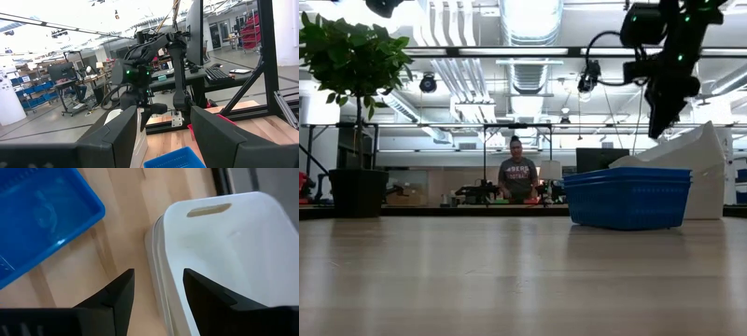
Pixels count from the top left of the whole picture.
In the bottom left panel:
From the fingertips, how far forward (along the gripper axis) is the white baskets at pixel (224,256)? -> About 16.1 centimetres, forward only.
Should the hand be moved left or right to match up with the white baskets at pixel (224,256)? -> Pretty sure it's right.
